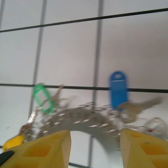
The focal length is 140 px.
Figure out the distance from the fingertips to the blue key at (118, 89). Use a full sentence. Measured at the fingertips, my distance to the blue key at (118, 89) is 8.8 cm.
